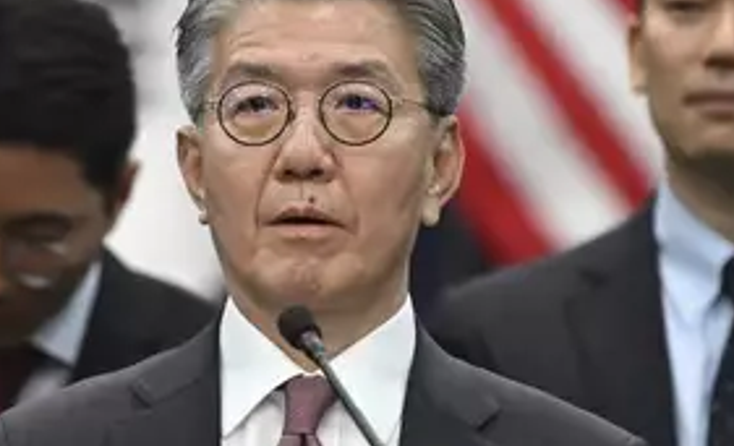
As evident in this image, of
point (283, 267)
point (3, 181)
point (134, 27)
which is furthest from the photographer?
point (134, 27)

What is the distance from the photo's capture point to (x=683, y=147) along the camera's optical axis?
9686 millimetres

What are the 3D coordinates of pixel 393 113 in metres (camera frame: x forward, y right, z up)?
(7.08, 0.03, 0.11)

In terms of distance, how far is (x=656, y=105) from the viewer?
9788mm

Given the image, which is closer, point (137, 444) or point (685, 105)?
point (137, 444)

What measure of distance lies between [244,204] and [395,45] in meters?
0.24

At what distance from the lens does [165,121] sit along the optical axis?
36.9 feet

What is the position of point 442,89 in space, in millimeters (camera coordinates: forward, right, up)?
(7199, 77, 136)

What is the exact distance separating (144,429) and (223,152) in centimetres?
29

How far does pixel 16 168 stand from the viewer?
9.23m

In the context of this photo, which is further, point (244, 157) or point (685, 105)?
point (685, 105)

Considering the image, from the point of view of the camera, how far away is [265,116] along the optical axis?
7.04m

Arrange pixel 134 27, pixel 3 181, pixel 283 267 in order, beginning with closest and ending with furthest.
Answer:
1. pixel 283 267
2. pixel 3 181
3. pixel 134 27

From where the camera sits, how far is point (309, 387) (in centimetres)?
696

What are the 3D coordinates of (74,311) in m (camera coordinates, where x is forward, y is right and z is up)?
(9.47, -0.39, -0.12)

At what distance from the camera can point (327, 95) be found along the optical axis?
23.1ft

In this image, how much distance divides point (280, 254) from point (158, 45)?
13.7 feet

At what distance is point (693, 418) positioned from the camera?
9.48 meters

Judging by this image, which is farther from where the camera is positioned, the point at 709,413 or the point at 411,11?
the point at 709,413

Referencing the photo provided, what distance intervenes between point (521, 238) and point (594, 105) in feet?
0.80

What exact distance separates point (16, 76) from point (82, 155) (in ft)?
0.45

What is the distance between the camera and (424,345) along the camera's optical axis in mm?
7222

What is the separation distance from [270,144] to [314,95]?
82mm
